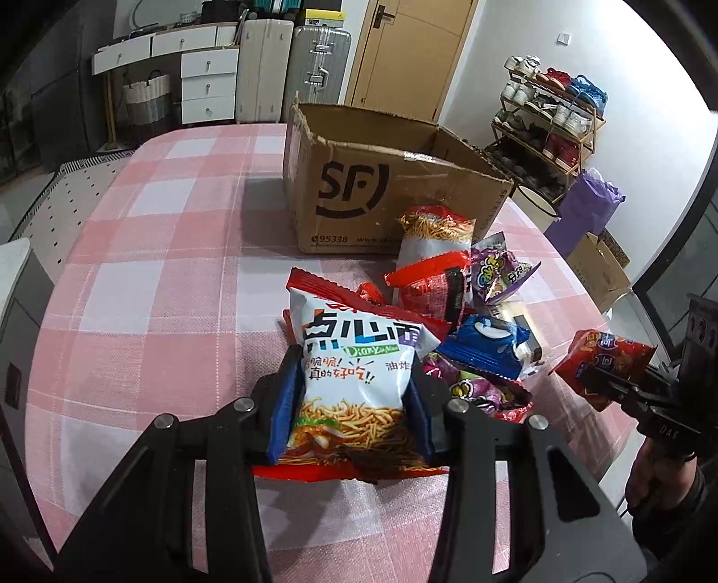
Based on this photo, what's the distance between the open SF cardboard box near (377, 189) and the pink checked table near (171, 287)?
Around 8.5 inches.

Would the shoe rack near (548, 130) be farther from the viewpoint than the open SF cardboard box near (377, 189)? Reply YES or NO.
YES.

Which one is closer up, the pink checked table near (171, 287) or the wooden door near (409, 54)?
The pink checked table.

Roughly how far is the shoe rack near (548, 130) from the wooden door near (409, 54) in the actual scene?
Around 58.7 inches.

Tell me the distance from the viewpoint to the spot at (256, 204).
Around 13.1 inches.

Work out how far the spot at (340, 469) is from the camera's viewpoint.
Around 3.3 inches.

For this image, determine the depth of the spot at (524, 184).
Around 60.6 inches.

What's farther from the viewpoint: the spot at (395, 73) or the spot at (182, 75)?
The spot at (395, 73).

